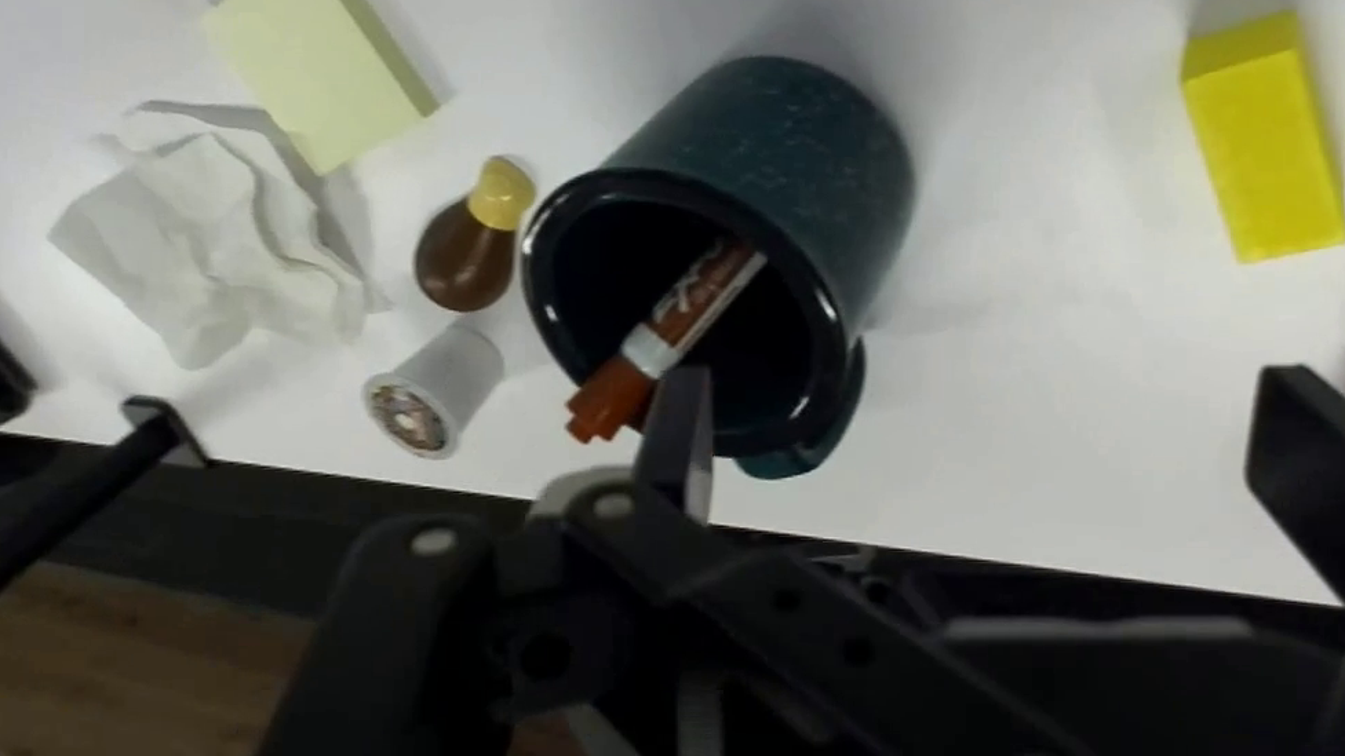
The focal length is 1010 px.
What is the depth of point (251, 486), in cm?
214.8
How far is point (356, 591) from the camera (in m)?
0.10
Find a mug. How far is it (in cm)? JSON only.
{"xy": [804, 152], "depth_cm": 29.0}
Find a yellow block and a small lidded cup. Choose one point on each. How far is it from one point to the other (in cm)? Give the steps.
Yellow block: pixel (1265, 149), depth ≈ 26.6 cm
Small lidded cup: pixel (440, 384), depth ≈ 44.4 cm
Difference across the image ≈ 29.2 cm
Depth difference = 44.4 - 26.6 = 17.8 cm
Total distance = √(difference across the image² + depth difference²) = √(29.2² + 17.8²) = 34.2 cm
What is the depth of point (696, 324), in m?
0.31
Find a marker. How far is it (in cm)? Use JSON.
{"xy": [696, 306], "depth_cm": 30.5}
